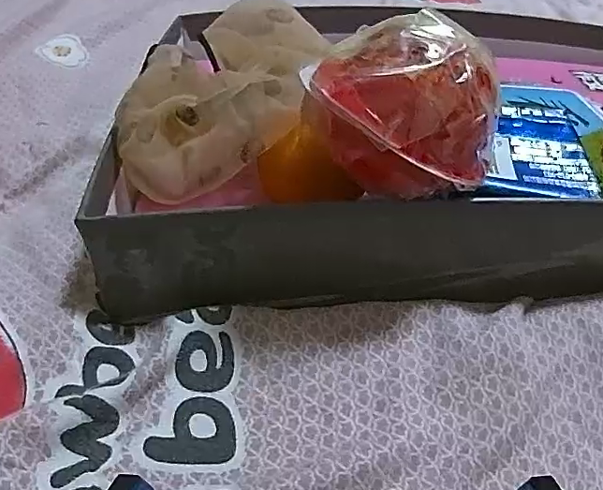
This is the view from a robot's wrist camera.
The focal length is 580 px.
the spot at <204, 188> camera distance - 18 centimeters.
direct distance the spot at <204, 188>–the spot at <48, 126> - 15 centimeters.
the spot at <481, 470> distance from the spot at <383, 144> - 8 centimeters.
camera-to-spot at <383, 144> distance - 13 centimeters.
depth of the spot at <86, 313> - 16 centimeters.
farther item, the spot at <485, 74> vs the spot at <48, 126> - The spot at <48, 126>.
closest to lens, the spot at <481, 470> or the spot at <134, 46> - The spot at <481, 470>.
